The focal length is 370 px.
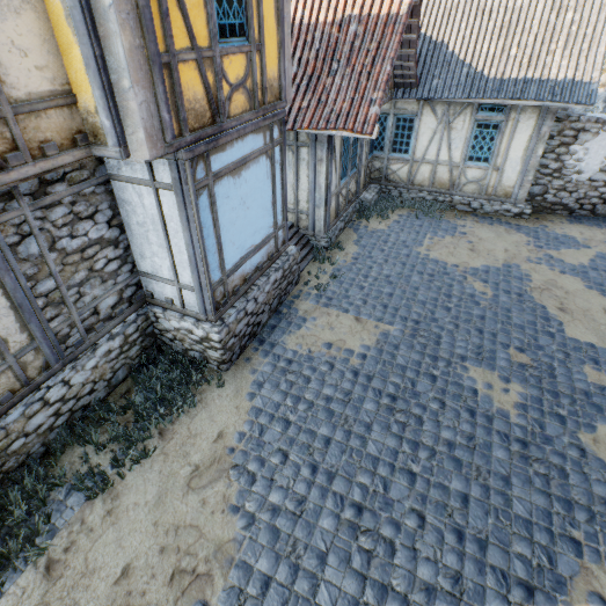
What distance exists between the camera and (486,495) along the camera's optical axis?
5.34 metres

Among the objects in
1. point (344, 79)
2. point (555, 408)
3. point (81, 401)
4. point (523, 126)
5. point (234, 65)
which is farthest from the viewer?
point (523, 126)

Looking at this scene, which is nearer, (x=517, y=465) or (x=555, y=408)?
(x=517, y=465)

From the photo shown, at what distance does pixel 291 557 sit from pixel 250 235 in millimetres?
5065

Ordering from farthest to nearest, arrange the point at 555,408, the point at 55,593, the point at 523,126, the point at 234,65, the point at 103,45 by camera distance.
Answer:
the point at 523,126, the point at 555,408, the point at 234,65, the point at 55,593, the point at 103,45

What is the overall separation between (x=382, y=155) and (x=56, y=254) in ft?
36.0

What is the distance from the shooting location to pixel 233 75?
5424 millimetres

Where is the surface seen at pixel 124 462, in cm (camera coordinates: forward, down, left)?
(551, 236, 266)

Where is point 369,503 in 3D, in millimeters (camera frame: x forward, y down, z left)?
(5223, 2713, -883)

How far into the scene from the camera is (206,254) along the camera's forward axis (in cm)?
587

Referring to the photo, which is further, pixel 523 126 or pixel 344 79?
pixel 523 126

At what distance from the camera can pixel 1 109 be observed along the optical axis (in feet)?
11.7

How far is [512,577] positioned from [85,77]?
761cm

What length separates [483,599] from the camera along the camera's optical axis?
14.6 feet

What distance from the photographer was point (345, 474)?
18.1 ft

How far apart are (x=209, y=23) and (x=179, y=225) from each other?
2.73 meters

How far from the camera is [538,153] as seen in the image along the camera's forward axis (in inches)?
441

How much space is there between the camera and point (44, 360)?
5442 mm

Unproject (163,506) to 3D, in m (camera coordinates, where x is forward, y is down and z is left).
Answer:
(5.13, 2.77, 1.91)

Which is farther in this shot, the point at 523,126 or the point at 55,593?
the point at 523,126

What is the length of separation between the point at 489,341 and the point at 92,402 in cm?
756

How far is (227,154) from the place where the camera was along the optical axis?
18.6ft

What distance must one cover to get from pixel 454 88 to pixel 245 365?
997 centimetres
